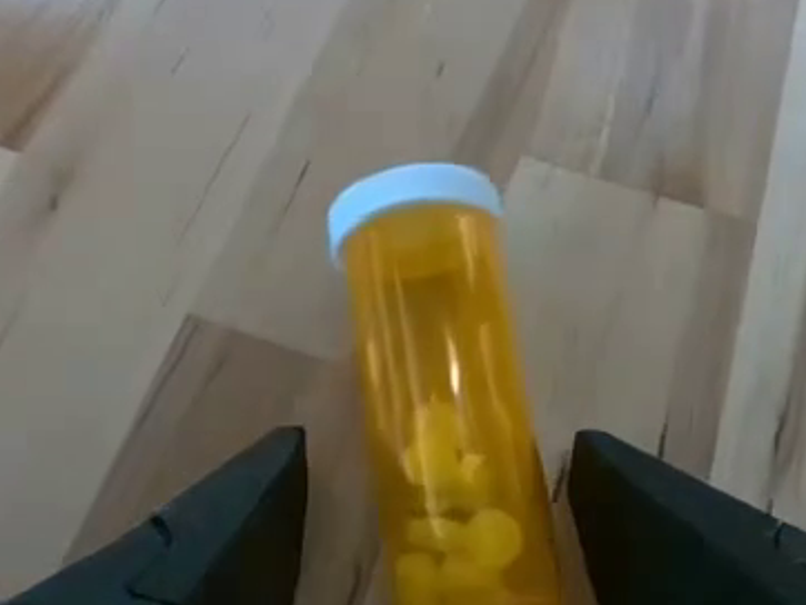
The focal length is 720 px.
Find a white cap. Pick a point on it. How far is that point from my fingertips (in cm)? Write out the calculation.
Where the fingertips would meet: at (454, 465), depth ≈ 11.0 cm
White cap: at (415, 185), depth ≈ 10.1 cm
Forward = object depth − fingertip depth = 10.1 − 11.0 = -0.9 cm
Right of the fingertips ≈ -0.6 cm
Down from the fingertips ≈ -4.1 cm
Total distance = √(forward² + right² + down²) = √((-0.9)² + (-0.6)² + (-4.1)²) = 4.2 cm
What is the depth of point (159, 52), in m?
0.142
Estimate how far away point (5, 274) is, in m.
0.124
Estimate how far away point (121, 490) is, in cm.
11.0
